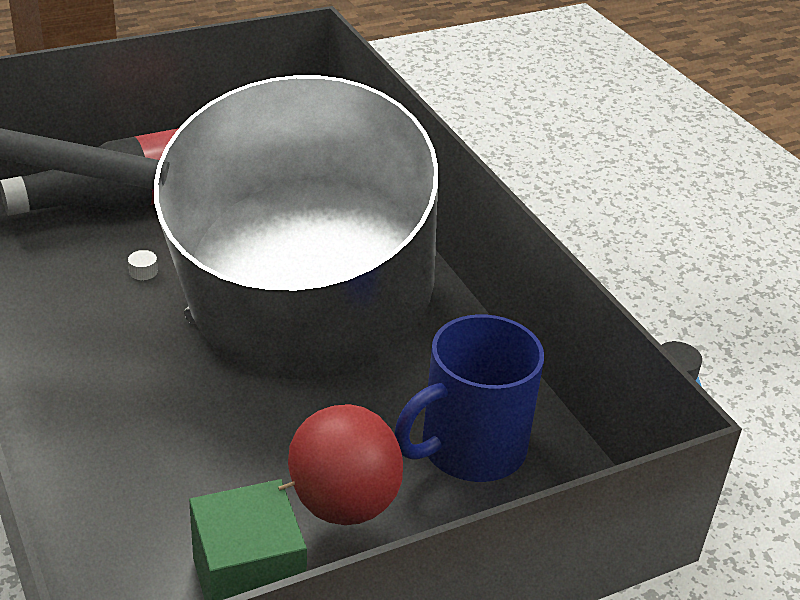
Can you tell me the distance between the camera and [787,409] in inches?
35.68

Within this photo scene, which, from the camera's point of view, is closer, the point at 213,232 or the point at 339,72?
the point at 213,232

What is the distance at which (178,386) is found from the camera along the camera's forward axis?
880 mm

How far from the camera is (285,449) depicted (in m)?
0.838

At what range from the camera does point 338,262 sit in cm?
94.5

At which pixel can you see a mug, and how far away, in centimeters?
(472, 412), 78.6 centimeters

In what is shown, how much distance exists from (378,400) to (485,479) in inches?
4.17

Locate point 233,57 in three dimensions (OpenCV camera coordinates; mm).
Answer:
(-152, -221, 1103)

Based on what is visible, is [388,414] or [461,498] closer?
[461,498]

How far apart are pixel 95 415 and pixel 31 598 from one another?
0.670 feet

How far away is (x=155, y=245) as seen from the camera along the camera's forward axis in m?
1.012

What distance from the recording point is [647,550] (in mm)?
748

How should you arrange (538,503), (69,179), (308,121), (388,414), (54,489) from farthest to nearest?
(69,179)
(308,121)
(388,414)
(54,489)
(538,503)

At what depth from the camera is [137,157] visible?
2.830 ft

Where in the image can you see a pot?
[287, 219]

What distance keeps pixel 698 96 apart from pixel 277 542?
2.569ft

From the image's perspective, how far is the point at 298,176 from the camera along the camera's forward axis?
99.1cm

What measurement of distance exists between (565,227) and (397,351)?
23.5cm

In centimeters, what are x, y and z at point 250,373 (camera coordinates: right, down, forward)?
(-11.1, 5.4, 89.6)
